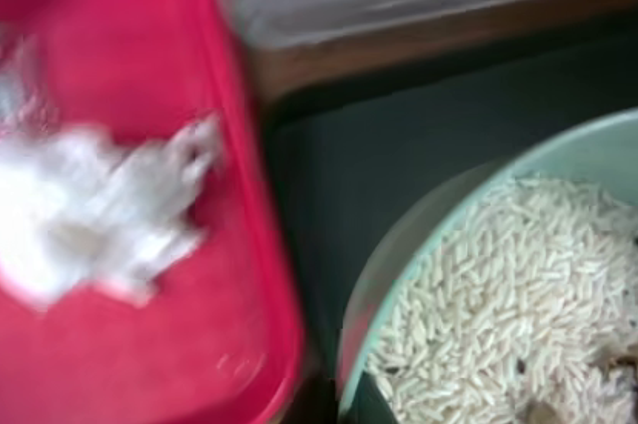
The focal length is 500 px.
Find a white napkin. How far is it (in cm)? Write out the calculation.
Pixel: (63, 206)
Opposite edges: (77, 128), (86, 281)
Span in the image = sqrt((86 - 77)**2 + (281 - 128)**2) = 153 px
Physical span ~ 5.9 cm
Distance = focal length * physical span / span in the image = 500 * 5.9 / 153 = 19.3 cm
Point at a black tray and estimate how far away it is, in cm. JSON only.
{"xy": [375, 134], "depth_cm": 24.3}
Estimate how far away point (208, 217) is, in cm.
23.2
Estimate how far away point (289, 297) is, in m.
0.23
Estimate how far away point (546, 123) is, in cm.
26.1
